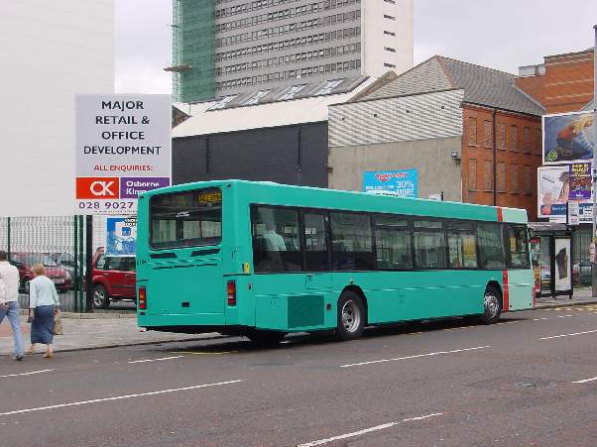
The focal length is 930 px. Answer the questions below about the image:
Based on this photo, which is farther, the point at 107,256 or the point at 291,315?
the point at 107,256

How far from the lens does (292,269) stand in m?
17.1

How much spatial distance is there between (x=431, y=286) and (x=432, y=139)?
50198 millimetres

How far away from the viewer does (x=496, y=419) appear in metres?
8.87

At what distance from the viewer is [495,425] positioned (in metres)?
8.57

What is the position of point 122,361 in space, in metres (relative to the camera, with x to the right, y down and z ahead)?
(-2.90, 2.27, 15.41)

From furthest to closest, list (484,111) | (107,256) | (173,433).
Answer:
(484,111)
(107,256)
(173,433)

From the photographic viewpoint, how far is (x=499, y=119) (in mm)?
71789

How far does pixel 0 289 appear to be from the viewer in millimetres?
15892

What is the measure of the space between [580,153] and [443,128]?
9.98 meters

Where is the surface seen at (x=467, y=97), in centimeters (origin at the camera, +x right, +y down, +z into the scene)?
(1260, -939, 6955)

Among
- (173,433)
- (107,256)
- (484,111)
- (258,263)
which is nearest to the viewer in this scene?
(173,433)

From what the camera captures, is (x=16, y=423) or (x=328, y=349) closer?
(x=16, y=423)

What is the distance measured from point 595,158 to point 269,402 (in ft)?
96.3

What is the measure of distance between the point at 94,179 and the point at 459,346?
1361cm

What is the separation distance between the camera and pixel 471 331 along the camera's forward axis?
67.2ft

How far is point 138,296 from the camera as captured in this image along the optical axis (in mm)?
17610

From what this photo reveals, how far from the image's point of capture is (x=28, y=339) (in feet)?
64.1

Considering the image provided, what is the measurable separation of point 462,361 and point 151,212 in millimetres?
6744

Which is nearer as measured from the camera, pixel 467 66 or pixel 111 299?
pixel 111 299

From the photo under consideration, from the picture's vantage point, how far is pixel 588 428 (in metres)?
8.40

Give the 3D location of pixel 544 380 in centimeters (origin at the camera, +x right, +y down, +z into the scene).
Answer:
(307, 195, 1163)

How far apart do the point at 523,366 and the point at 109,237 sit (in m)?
17.3
